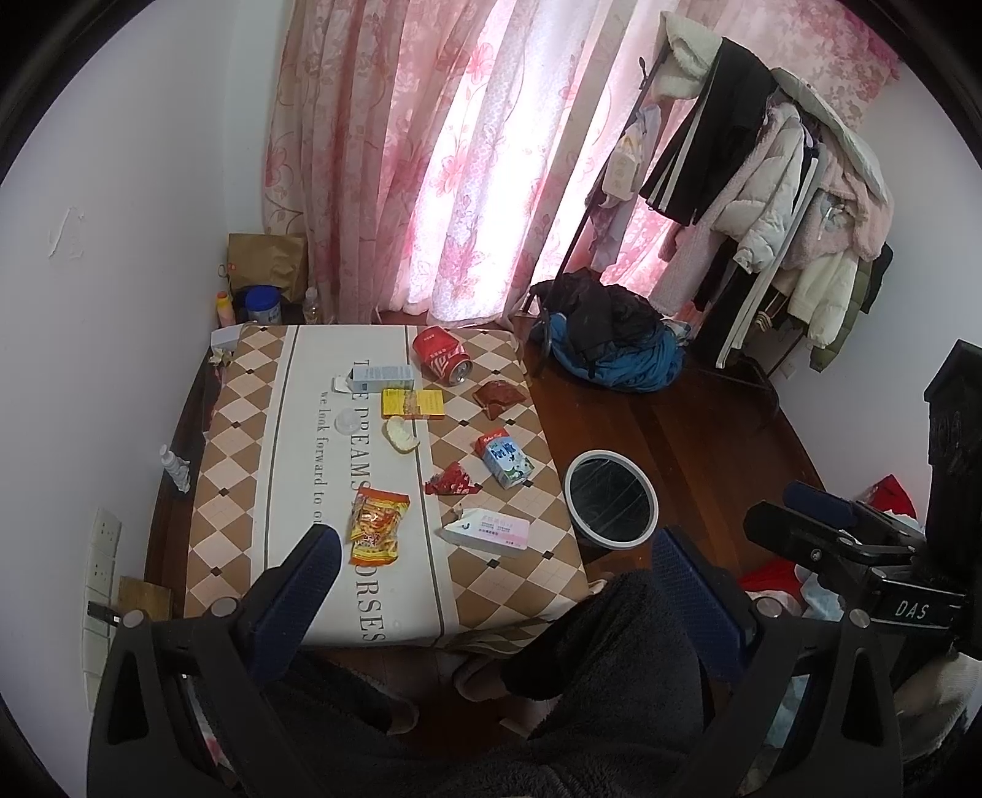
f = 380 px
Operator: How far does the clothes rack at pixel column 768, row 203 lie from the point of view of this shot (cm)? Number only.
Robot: 76.6
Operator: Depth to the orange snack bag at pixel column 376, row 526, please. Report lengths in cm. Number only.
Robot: 45.4
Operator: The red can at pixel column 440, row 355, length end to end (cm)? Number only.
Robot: 11.5
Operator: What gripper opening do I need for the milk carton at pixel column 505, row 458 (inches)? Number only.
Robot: 2.3
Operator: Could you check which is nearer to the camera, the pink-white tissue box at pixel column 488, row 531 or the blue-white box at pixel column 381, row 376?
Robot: pink-white tissue box
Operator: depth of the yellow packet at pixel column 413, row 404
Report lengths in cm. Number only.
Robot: 60.3
